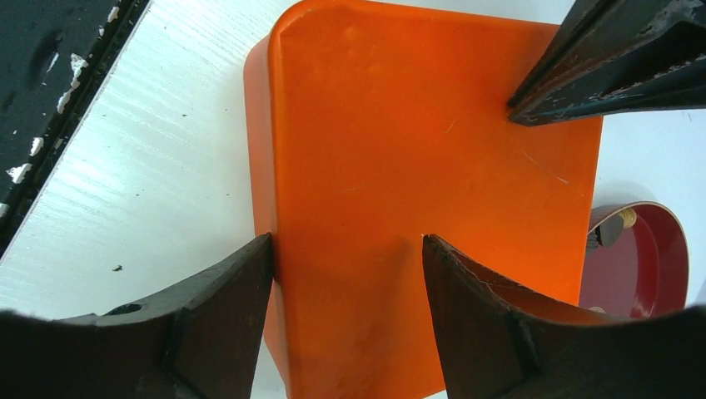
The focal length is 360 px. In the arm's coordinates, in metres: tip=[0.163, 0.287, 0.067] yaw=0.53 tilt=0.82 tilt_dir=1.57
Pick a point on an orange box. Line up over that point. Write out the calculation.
Orange box: pixel (393, 160)
Where the gripper would land: (347, 241)
Error right in the image ≈ 0.018 m
Error up in the image ≈ 0.033 m
Image right, in the arm's axes = (cos(yaw), sin(yaw)) = (cos(0.53), sin(0.53)) = (0.863, 0.506)
Image up, in the arm's axes = (-sin(yaw), cos(yaw)) = (-0.506, 0.863)
Move = error right · image right + error up · image up = 0.018 · (0.863, 0.506) + 0.033 · (-0.506, 0.863) = (-0.001, 0.038) m
New position = tip + move = (0.163, 0.287) + (-0.001, 0.038) = (0.162, 0.325) m
Distance to move = √((-0.001)² + 0.038²) = 0.038 m
Lined up before the move (within 0.02 m)? 0.038 ≥ 0.02, so no
